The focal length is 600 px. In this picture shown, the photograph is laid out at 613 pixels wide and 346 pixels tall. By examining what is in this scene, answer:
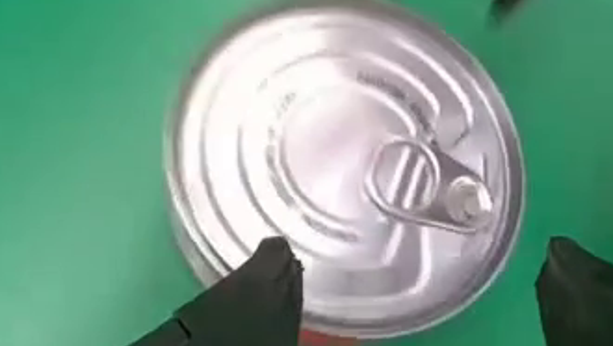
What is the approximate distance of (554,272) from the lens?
0.091m

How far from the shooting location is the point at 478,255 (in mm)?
136

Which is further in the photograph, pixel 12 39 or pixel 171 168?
pixel 12 39

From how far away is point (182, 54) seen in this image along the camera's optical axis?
17.6cm

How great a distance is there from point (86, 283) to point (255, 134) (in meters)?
0.055

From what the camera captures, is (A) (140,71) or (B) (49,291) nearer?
(B) (49,291)

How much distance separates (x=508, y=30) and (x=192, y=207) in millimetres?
137

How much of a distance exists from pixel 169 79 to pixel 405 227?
81 mm

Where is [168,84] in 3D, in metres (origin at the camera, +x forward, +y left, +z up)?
(0.172, 0.038, 0.025)

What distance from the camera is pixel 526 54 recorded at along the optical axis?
206mm

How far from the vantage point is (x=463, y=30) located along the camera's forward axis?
0.664ft

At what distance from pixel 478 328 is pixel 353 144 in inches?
2.68

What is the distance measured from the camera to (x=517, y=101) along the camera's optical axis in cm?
19.7

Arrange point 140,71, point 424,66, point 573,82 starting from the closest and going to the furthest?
point 424,66
point 140,71
point 573,82

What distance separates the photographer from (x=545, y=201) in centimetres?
18.6

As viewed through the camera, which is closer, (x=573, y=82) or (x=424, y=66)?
(x=424, y=66)

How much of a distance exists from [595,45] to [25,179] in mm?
193

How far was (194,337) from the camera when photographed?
0.070 m

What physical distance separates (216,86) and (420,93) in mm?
49

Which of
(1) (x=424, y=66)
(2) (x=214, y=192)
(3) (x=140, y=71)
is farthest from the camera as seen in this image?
(3) (x=140, y=71)

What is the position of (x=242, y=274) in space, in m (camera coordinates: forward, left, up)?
(0.089, 0.009, -0.015)

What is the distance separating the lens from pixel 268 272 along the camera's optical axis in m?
0.089

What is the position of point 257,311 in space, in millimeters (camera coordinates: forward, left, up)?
(77, 6, -17)
